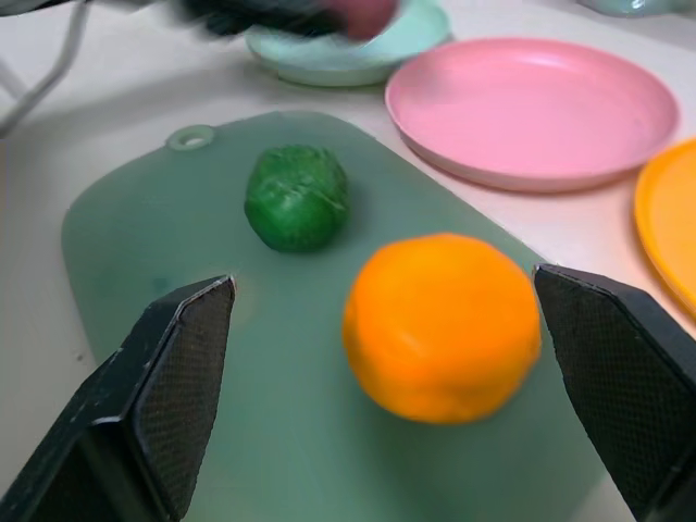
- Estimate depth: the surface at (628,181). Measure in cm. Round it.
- Estimated at 27 centimeters.
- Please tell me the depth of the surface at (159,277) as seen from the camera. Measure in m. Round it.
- The camera is 0.23 meters from the surface at (159,277).
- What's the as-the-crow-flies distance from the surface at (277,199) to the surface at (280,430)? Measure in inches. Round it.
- I'd say 4 inches.
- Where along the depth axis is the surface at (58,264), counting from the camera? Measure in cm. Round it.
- It's about 25 centimeters away.
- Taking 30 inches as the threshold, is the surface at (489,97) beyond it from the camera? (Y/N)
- N
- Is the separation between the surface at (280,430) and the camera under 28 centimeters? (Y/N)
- Y
